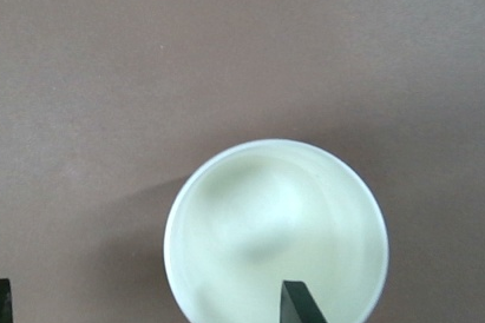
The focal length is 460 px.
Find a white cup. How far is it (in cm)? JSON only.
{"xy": [272, 211], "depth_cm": 22.6}
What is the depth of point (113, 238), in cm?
24.5
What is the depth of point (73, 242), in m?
0.246
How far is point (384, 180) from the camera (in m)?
0.239
